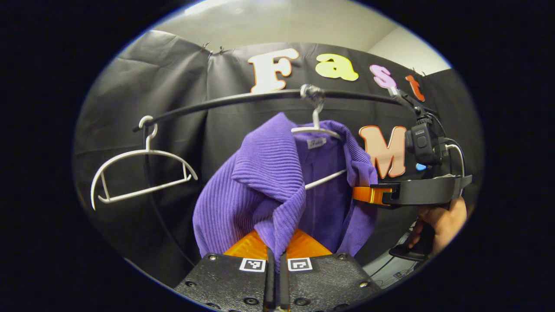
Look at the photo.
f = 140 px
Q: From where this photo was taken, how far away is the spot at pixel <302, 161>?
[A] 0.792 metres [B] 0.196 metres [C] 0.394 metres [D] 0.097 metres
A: [B]
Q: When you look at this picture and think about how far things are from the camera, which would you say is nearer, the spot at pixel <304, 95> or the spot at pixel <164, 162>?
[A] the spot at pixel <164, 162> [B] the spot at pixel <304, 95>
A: [B]
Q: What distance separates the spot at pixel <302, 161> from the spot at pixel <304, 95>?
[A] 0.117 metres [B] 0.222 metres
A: [A]
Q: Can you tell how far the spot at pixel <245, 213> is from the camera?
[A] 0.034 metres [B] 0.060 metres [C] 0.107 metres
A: [C]
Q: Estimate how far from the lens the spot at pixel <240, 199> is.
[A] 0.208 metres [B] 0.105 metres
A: [B]
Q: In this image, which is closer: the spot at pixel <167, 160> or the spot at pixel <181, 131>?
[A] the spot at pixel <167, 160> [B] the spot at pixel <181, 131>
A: [A]
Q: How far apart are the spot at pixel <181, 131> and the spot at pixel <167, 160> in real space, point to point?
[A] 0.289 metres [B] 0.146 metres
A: [B]
